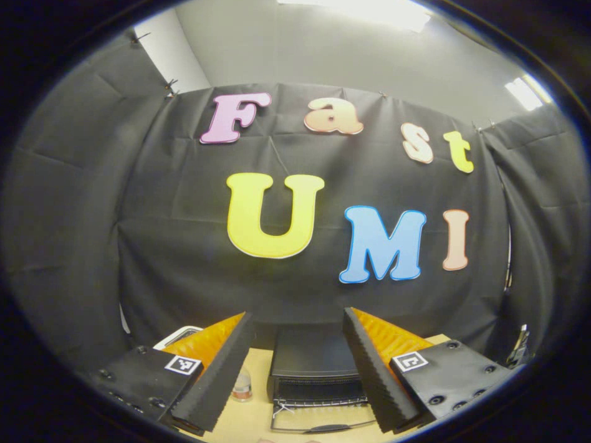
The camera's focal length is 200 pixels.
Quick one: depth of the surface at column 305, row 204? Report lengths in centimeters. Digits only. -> 68.8
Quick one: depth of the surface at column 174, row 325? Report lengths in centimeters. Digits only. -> 62.0
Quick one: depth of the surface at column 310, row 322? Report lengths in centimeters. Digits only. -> 63.8
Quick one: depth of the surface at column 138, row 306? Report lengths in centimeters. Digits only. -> 60.4
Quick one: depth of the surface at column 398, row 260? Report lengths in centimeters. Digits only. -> 67.8
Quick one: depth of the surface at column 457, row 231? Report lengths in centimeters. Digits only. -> 68.5
